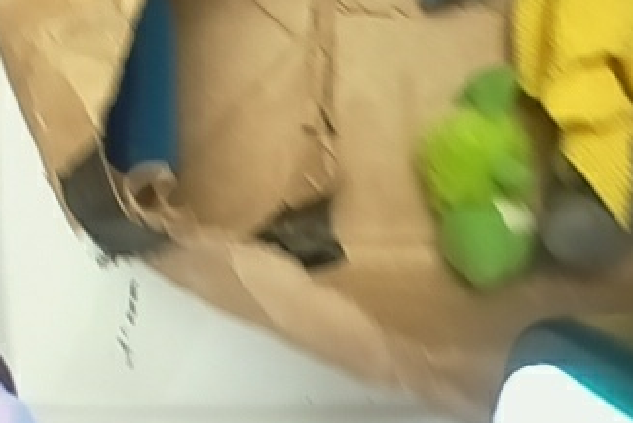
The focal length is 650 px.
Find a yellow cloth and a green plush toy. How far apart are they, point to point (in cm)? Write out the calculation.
Yellow cloth: pixel (602, 51), depth ≈ 20.3 cm
Green plush toy: pixel (476, 170), depth ≈ 22.1 cm
Difference across the image ≈ 5.3 cm
Depth difference = 22.1 − 20.3 = 1.8 cm
Distance = √(difference across the image² + depth difference²) = √(5.3² + 1.8²) = 5.6 cm
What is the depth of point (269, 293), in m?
0.140
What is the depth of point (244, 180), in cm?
25.9
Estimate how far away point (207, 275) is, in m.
0.147
